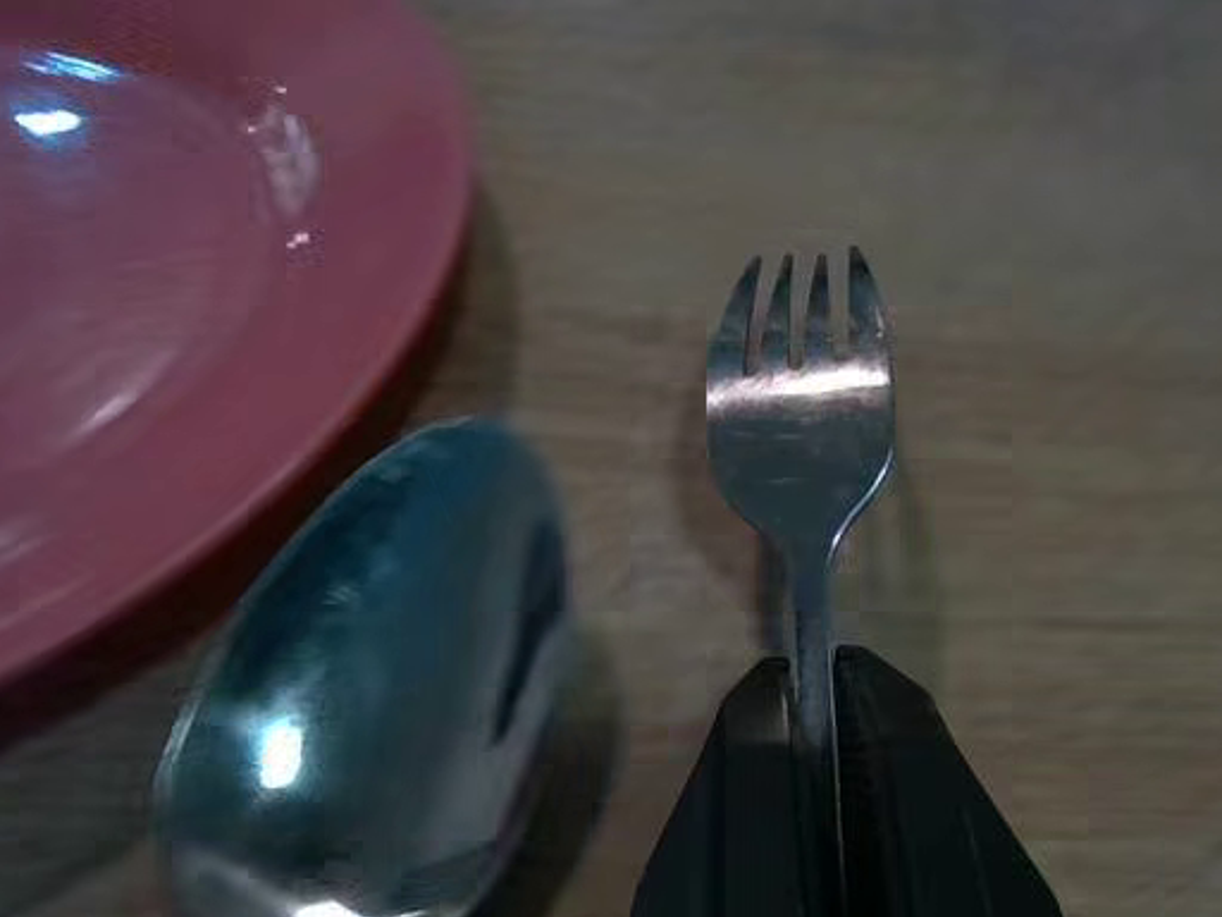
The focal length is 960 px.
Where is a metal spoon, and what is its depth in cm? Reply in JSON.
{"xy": [342, 786], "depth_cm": 8.7}
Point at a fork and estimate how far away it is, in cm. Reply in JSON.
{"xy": [798, 395], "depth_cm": 12.2}
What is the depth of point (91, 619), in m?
0.10
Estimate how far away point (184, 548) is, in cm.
10.4
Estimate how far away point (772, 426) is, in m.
0.12
